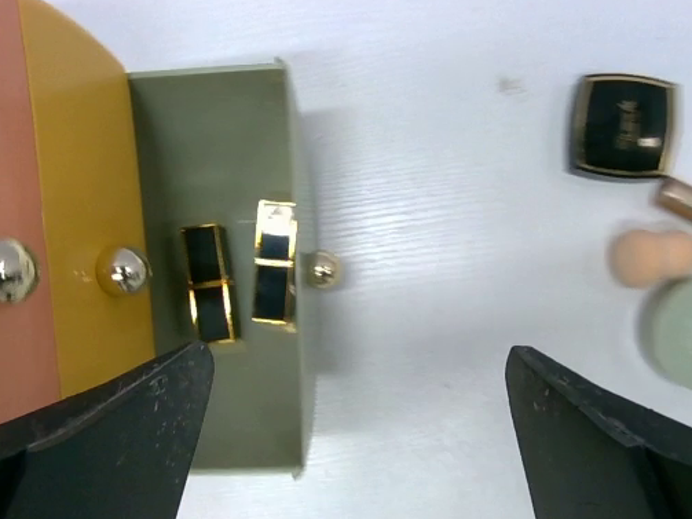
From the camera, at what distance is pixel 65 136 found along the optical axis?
22.5 centimetres

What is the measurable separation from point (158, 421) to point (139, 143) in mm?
243

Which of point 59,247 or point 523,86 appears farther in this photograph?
point 523,86

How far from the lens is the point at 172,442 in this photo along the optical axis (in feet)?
0.408

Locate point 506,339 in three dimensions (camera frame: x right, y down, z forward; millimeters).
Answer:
(111, 55, 362)

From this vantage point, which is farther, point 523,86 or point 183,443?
point 523,86

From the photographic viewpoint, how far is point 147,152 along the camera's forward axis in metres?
0.332

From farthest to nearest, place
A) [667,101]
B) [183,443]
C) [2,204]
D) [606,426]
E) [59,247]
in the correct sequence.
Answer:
1. [667,101]
2. [59,247]
3. [2,204]
4. [183,443]
5. [606,426]

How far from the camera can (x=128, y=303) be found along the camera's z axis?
0.261 meters

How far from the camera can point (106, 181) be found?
25.5 centimetres

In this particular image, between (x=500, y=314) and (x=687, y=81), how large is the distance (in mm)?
202

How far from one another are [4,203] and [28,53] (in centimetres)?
6.3

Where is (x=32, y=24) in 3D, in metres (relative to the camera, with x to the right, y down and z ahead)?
(-0.120, -0.090, 0.217)

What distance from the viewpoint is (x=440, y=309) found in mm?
366

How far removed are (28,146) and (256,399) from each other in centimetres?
19.7

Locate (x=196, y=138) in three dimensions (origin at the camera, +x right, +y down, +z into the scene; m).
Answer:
(-0.089, -0.072, 0.330)

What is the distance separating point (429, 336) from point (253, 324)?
0.119 m

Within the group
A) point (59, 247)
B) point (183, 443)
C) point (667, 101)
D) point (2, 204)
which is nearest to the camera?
point (183, 443)

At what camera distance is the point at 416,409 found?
0.366 m

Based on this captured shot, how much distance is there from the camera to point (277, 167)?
0.348m

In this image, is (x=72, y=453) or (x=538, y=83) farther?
(x=538, y=83)

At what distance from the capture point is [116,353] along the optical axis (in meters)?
0.246

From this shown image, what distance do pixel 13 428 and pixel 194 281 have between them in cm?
24.9
